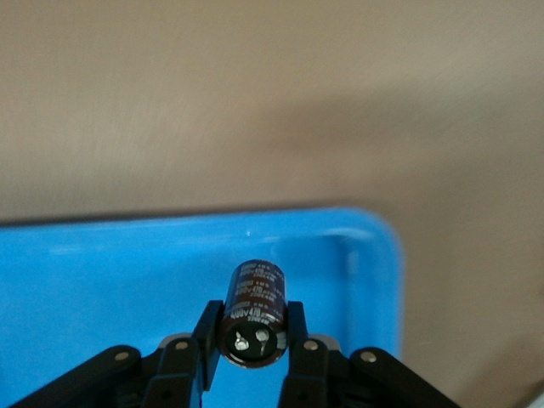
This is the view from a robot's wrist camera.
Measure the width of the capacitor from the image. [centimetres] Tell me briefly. The capacitor: about 2.6 centimeters.
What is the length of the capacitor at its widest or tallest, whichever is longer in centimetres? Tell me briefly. Maybe 5.0 centimeters.
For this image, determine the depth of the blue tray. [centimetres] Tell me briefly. I'd estimate 22.5 centimeters.
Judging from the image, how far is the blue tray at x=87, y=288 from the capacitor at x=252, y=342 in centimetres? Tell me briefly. Around 15.0 centimeters.
